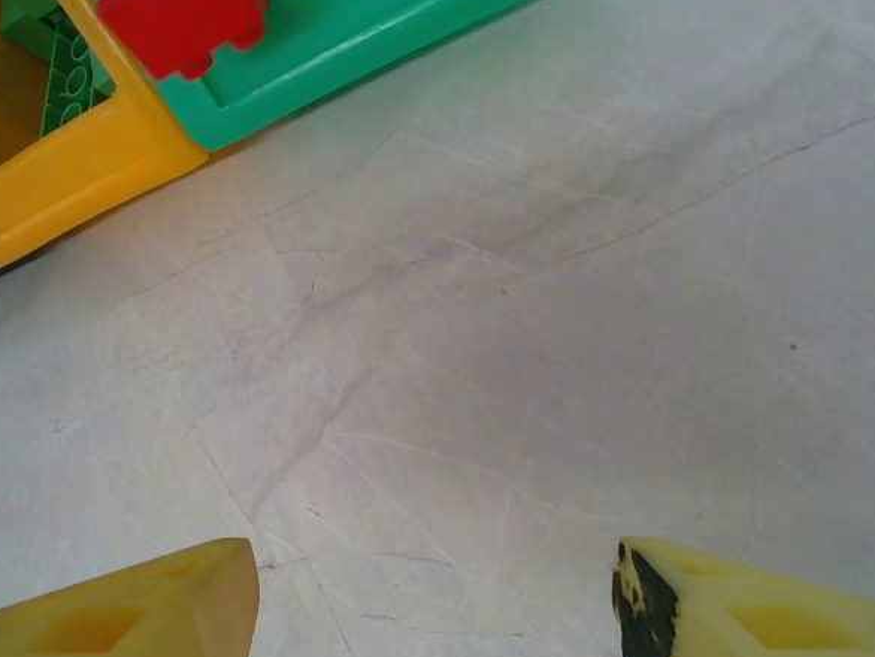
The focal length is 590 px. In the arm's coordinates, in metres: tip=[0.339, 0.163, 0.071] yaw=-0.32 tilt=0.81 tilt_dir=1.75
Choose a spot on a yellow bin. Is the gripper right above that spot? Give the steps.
Yellow bin: pixel (24, 188)
Going straight down, the gripper lands at: (542, 537)
Gap right in the image ≈ -0.166 m
Gap up in the image ≈ 0.117 m
Image right, in the arm's axes = (cos(yaw), sin(yaw)) = (cos(-0.32), sin(-0.32)) = (0.949, -0.315)
Image up, in the arm's axes = (-sin(yaw), cos(yaw)) = (0.315, 0.949)
Move = gap right × image right + gap up × image up = -0.166 × (0.949, -0.315) + 0.117 × (0.315, 0.949) = (-0.121, 0.163) m
New position = tip + move = (0.339, 0.163) + (-0.121, 0.163) = (0.218, 0.326) m
Length of the move = √((-0.121)² + 0.163²) = 0.203 m
Lined up (within 0.02 m)? 0.203 ≥ 0.02, so no
